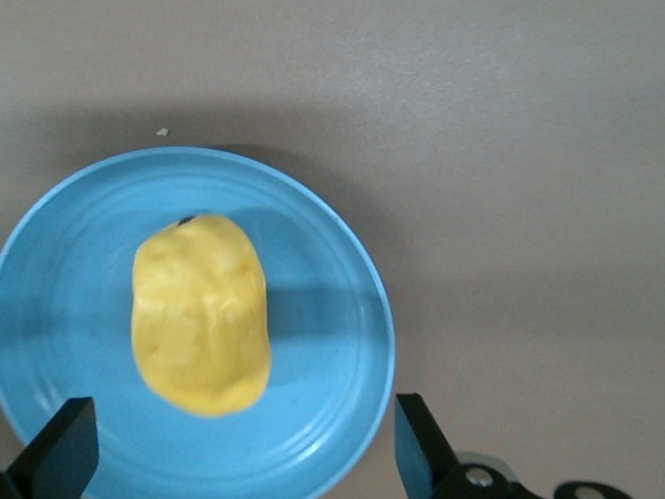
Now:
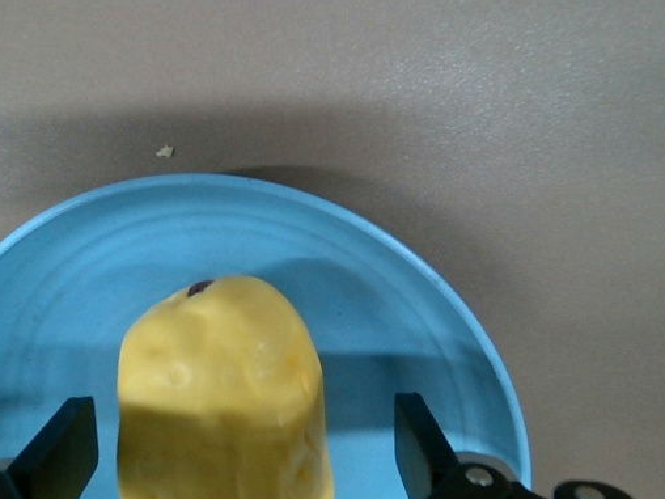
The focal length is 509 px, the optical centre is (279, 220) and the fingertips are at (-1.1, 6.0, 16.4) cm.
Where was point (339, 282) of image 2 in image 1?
[279, 223]
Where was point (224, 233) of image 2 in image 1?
[202, 189]
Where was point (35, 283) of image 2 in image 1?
[68, 222]
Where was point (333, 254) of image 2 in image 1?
[275, 205]
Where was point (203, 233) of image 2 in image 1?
[187, 189]
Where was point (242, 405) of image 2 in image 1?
[212, 288]
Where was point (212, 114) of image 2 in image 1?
[195, 107]
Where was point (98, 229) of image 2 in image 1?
[113, 185]
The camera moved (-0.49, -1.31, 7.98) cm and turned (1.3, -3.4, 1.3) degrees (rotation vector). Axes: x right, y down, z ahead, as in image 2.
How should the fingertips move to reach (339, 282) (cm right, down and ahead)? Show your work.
Match in image 1: (279, 223)
Lens distortion: small
Without the rotation = (279, 223) rotated by (-1.3, 3.4, -1.3) degrees = (309, 234)
Parallax in y = 234 - 282 = -48 px
Pixels from centre = 234 - 220 = 14 px
Depth = (focal length · move down - pixels from centre · move ahead) / parallax = (509 · (-1.31) - 14 · 7.98) / (-48) = (-666.79 - 111.72) / (-48) = -778.51 / (-48) = 16.2 cm
Right of the camera = (x - centre x) · depth / focal length = (339 - 279) · 16.2 / 509 = 1.9 cm
Down from the camera = (y - centre y) · depth / focal length = (282 - 220) · 16.2 / 509 = 2.0 cm
Offset = (right, down, depth) - fingertips = (1.9, 2.0, 16.2) - (-1.1, 6.0, 16.4) = (3.0, -4.0, -0.2) cm
If I closed now, would that point be between the fingertips? no
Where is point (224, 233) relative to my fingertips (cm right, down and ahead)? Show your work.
Match in image 1: (202, 189)
Lens distortion: small
Without the rotation = (202, 189) rotated by (-1.3, 3.4, -1.3) degrees = (232, 202)
Parallax in y = 202 - 233 = -31 px
Pixels from centre = 202 - 220 = -18 px
Depth = (focal length · move down - pixels from centre · move ahead) / parallax = (509 · (-1.31) - (-18) · 7.98) / (-31) = (-666.79 - (-143.64)) / (-31) = -523.15 / (-31) = 16.9 cm
Right of the camera = (x - centre x) · depth / focal length = (224 - 279) · 16.9 / 509 = -1.8 cm
Down from the camera = (y - centre y) · depth / focal length = (233 - 220) · 16.9 / 509 = 0.4 cm
Offset = (right, down, depth) - fingertips = (-1.8, 0.4, 16.9) - (-1.1, 6.0, 16.4) = (-0.7, -5.6, 0.5) cm
If I closed now, would that point be between the fingertips? no
